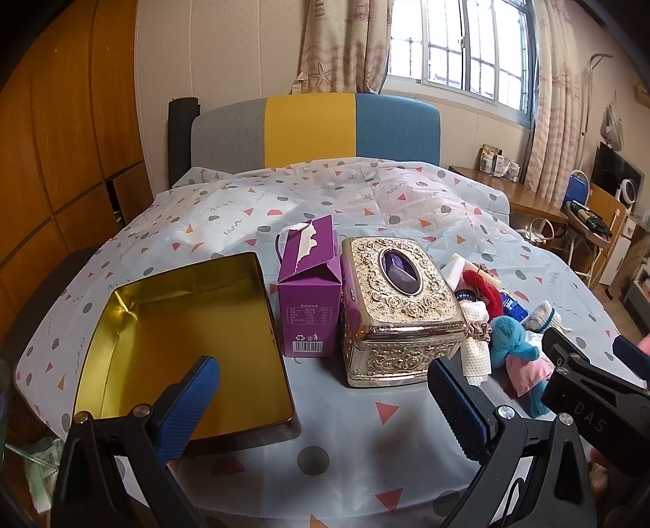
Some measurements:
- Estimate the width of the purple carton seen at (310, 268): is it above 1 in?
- yes
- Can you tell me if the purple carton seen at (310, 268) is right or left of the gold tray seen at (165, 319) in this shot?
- right
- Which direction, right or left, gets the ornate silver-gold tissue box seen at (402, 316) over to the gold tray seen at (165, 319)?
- left
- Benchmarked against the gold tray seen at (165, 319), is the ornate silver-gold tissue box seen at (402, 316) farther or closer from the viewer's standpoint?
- closer
